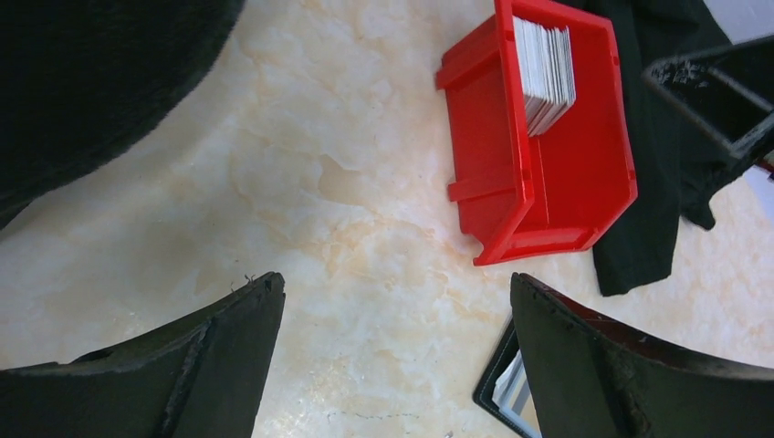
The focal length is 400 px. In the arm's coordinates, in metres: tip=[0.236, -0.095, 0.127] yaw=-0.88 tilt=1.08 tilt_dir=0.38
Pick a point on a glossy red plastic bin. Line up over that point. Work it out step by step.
Glossy red plastic bin: at (544, 189)
Going straight down, the gripper lands at: (302, 269)
Gap right in the picture ≈ 0.214 m
Gap up in the picture ≈ 0.072 m
Picture right, in the arm's axes = (cos(yaw), sin(yaw)) = (cos(-0.88), sin(-0.88)) = (0.637, -0.771)
Picture up, in the arm's axes = (-sin(yaw), cos(yaw)) = (0.771, 0.637)
Move = gap right · picture right + gap up · picture up = 0.214 · (0.637, -0.771) + 0.072 · (0.771, 0.637) = (0.192, -0.119) m
Target = tip + move = (0.236, -0.095) + (0.192, -0.119) = (0.428, -0.214) m
Distance to move = √(0.192² + (-0.119)²) = 0.226 m
Lined up already (within 0.02 m)? 0.226 ≥ 0.02, so no
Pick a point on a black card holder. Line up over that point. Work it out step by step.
Black card holder: at (496, 369)
Going straight down, the gripper lands at: (302, 269)
Gap right in the picture ≈ 0.154 m
Gap up in the picture ≈ -0.077 m
Picture right, in the arm's axes = (cos(yaw), sin(yaw)) = (cos(-0.88), sin(-0.88)) = (0.637, -0.771)
Picture up, in the arm's axes = (-sin(yaw), cos(yaw)) = (0.771, 0.637)
Move = gap right · picture right + gap up · picture up = 0.154 · (0.637, -0.771) + (-0.077) · (0.771, 0.637) = (0.039, -0.168) m
Target = tip + move = (0.236, -0.095) + (0.039, -0.168) = (0.275, -0.263) m
Distance to move = √(0.039² + (-0.168)²) = 0.172 m
Lined up already (within 0.02 m)? 0.172 ≥ 0.02, so no
